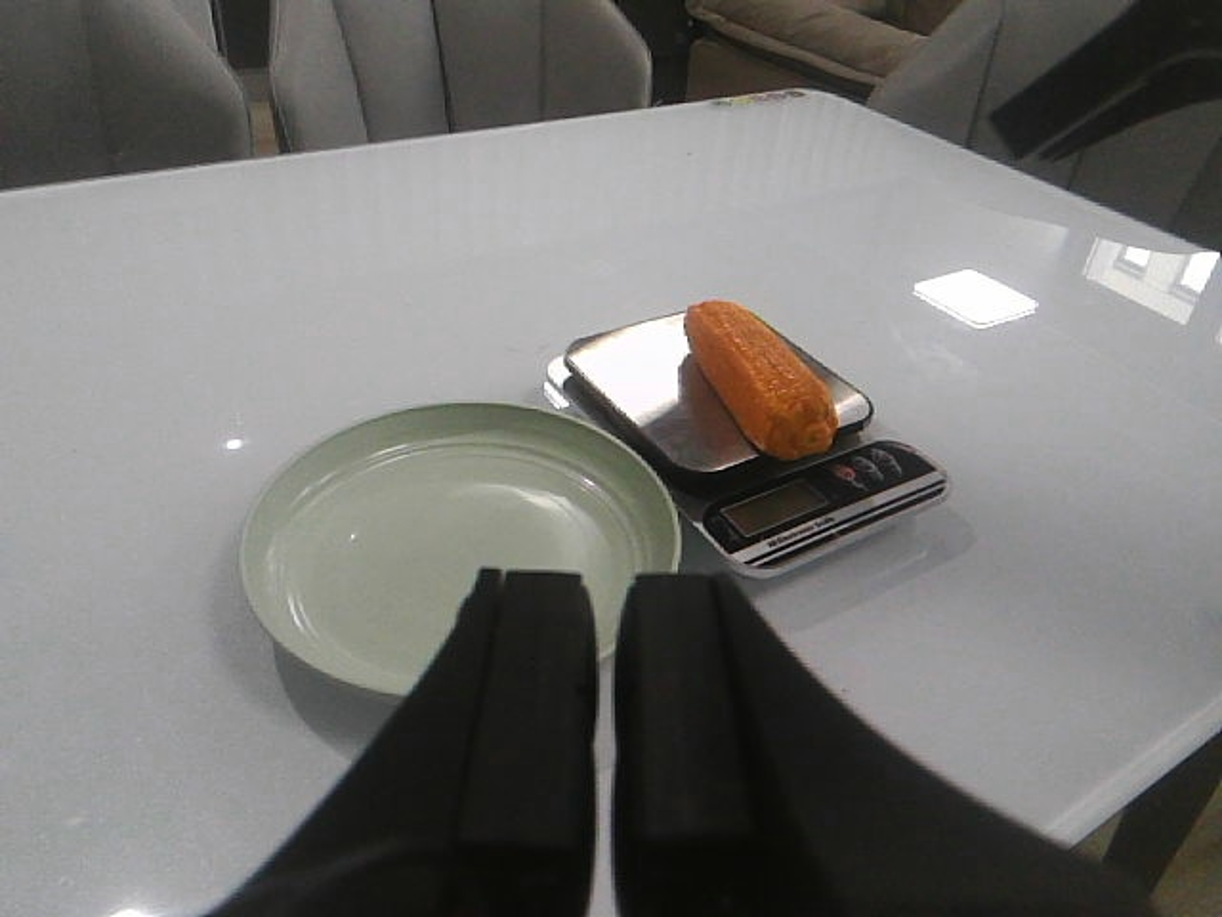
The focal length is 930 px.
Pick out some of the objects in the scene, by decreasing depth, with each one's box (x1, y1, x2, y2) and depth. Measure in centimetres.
- grey chair: [269, 0, 651, 151], 111.8 cm
- grey chair: [0, 0, 252, 189], 98.6 cm
- digital kitchen scale: [546, 313, 949, 577], 52.4 cm
- orange carrot: [684, 300, 838, 460], 45.5 cm
- green plate: [241, 403, 680, 695], 43.9 cm

